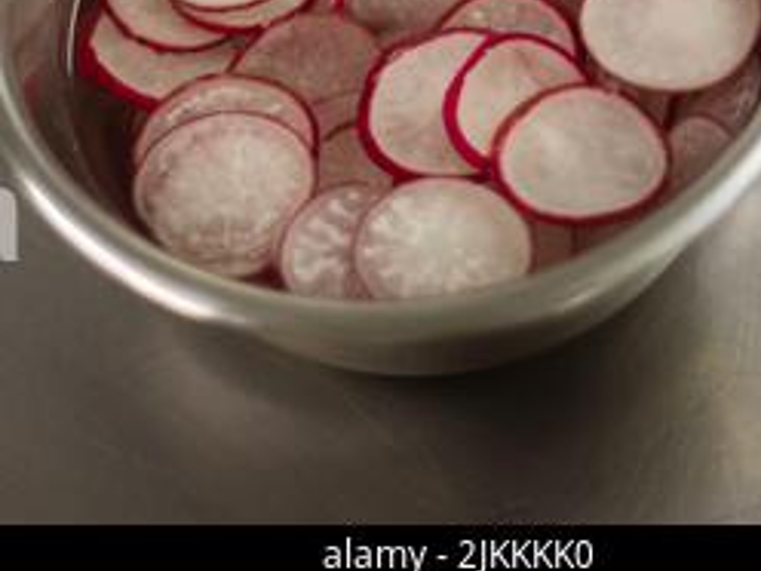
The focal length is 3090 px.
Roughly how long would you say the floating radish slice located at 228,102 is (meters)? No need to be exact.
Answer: I'd put the floating radish slice located at 228,102 at 0.03 meters.
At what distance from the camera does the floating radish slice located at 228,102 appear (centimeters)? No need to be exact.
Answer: Around 57 centimeters.
